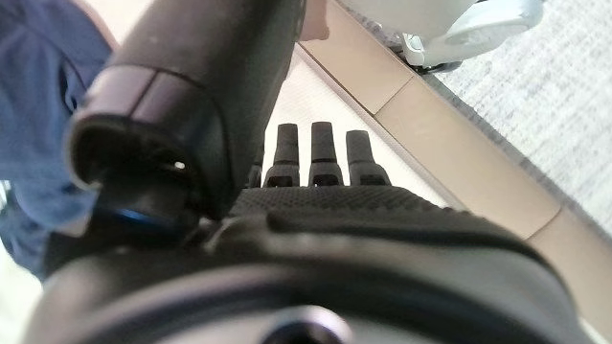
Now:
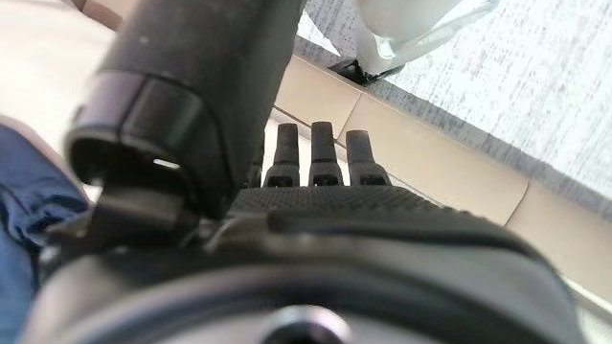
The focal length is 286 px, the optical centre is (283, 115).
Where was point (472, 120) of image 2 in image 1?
[513, 139]
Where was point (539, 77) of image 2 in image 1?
[598, 114]
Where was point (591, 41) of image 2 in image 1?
out of view
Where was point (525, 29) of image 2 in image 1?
[599, 61]
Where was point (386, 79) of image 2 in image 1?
[436, 74]
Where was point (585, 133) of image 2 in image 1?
out of view
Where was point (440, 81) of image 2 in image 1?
[491, 92]
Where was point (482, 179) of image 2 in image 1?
[514, 191]
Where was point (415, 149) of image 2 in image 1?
[454, 142]
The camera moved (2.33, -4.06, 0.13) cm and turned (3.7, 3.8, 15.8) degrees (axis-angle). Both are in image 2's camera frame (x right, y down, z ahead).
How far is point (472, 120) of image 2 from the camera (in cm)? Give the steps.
Match in image 1: (513, 139)
Lens distortion: small
With the camera's turn undone = (513, 139) rotated by (-3.7, -3.8, -15.8) degrees = (484, 98)
Disparity in y = 98 - 120 = -22 px
Pixels from centre = 98 - 115 = -17 px
Depth = (focal length * move down - pixels from centre * move ahead) / disparity = (286 * (-4.06) - (-17) * 0.13) / (-22) = (-1161.16 - (-2.21)) / (-22) = -1158.95 / (-22) = 52.7 cm
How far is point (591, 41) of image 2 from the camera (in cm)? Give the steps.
Match in image 1: out of view, so can't triangulate
Depth by eye: about 48.2 cm
